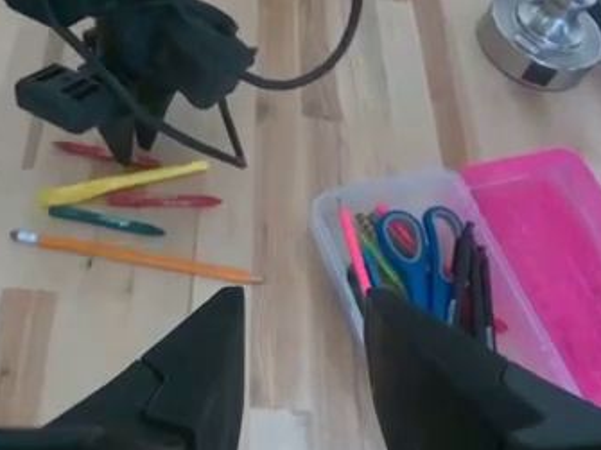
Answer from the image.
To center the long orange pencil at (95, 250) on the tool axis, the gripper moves 12.7 cm left and 12.4 cm down.
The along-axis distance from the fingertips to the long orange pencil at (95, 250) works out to 30.1 cm.
